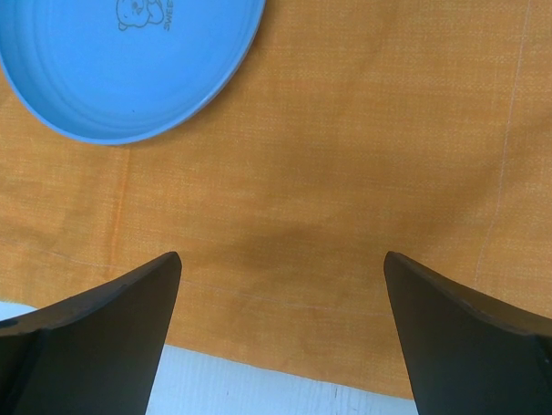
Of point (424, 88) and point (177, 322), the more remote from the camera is point (177, 322).
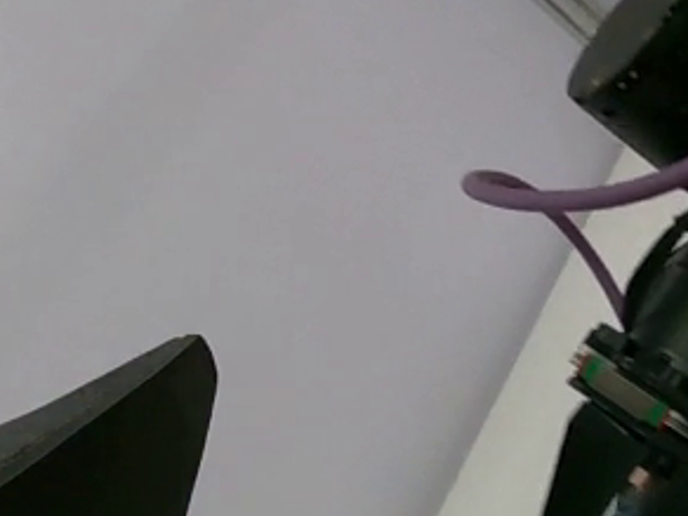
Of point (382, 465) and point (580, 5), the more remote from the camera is point (580, 5).
